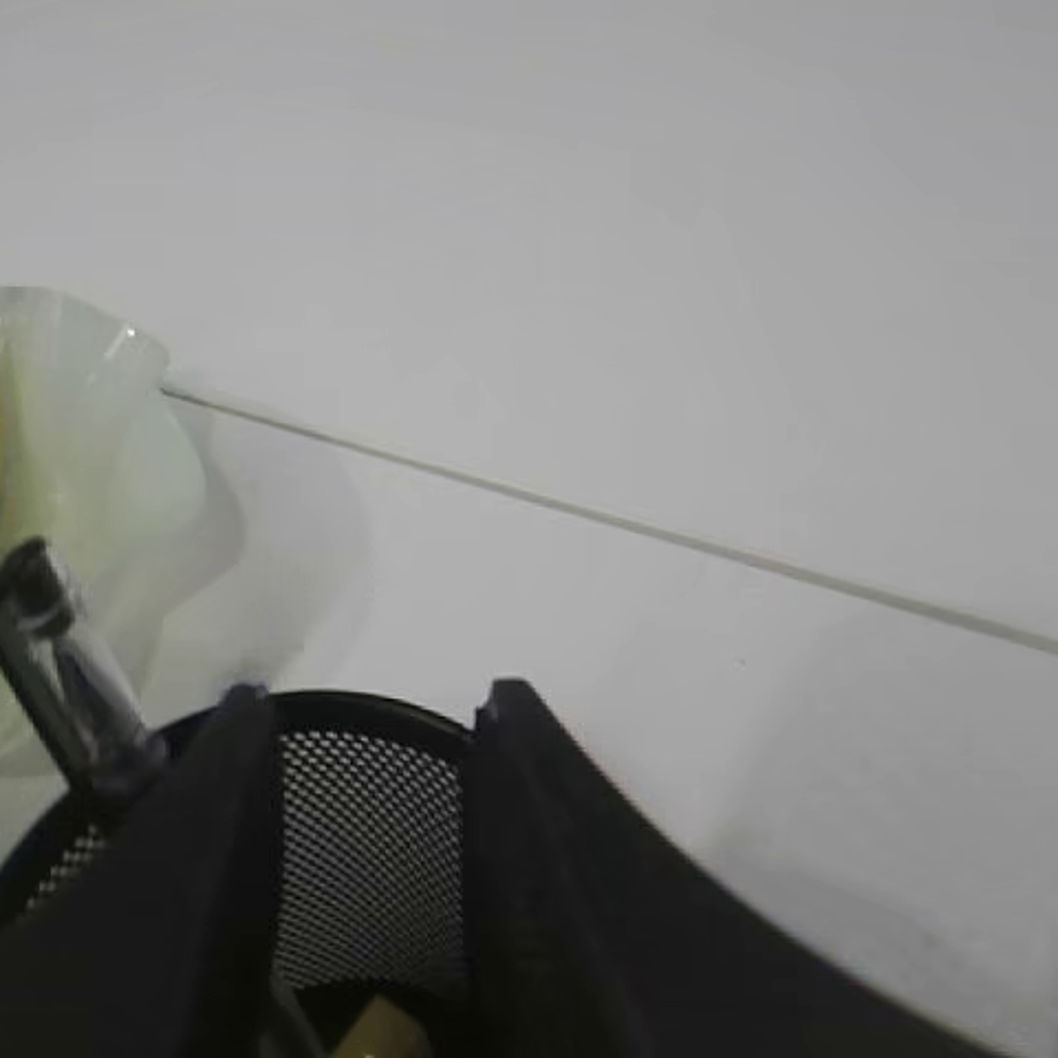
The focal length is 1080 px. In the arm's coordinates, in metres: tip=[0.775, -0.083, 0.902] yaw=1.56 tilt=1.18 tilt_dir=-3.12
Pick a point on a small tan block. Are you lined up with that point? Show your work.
Small tan block: at (389, 1023)
Where the gripper would land if it went straight down: (416, 1040)
Error right in the image ≈ -0.005 m
Error up in the image ≈ 0.003 m
Image right, in the arm's axes = (cos(yaw), sin(yaw)) = (cos(1.56), sin(1.56)) = (0.011, 1.000)
Image up, in the arm's axes = (-sin(yaw), cos(yaw)) = (-1.000, 0.011)
Move = error right × image right + error up × image up = -0.005 × (0.011, 1.000) + 0.003 × (-1.000, 0.011) = (-0.003, -0.005) m
New position = tip + move = (0.775, -0.083) + (-0.003, -0.005) = (0.772, -0.088) m
Length of the move = √((-0.003)² + (-0.005)²) = 0.006 m
Lined up (within 0.02 m)? 0.006 < 0.02, so yes
